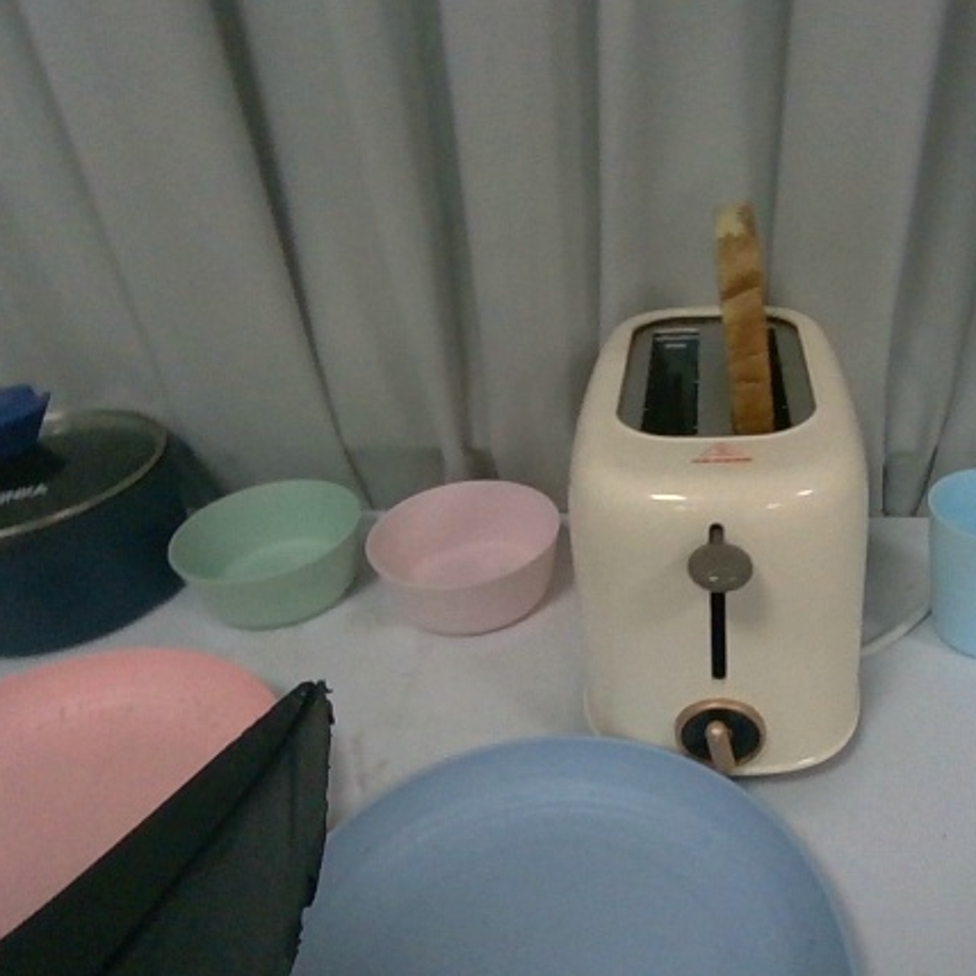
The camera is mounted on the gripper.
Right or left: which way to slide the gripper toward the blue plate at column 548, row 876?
left
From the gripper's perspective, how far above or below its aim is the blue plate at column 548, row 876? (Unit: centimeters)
26.7 down
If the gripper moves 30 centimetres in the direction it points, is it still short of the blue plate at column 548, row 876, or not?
No.
